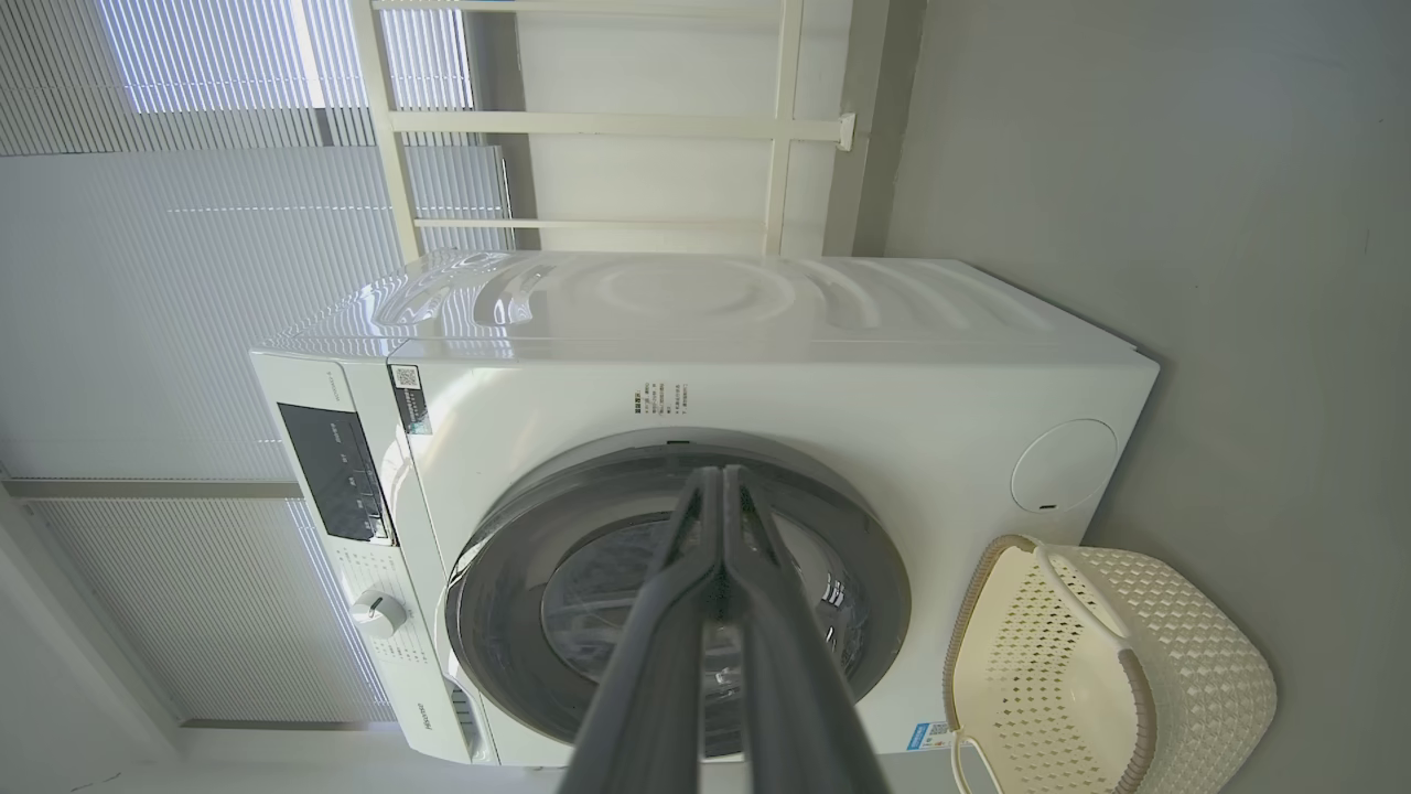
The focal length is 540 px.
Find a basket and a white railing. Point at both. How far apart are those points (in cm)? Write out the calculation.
Basket: pixel (1109, 682), depth: about 53.4 cm
White railing: pixel (776, 128), depth: about 97.8 cm
Offset in the image plane: about 82.9 cm
Depth offset = 97.8 - 53.4 = 44.4 cm
Distance = sqrt(offset in the image plane^2 + depth offset^2) = sqrt(82.9^2 + 44.4^2) = 94.0 cm
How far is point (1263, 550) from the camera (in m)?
0.377
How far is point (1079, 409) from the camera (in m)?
0.453
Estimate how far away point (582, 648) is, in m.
0.580
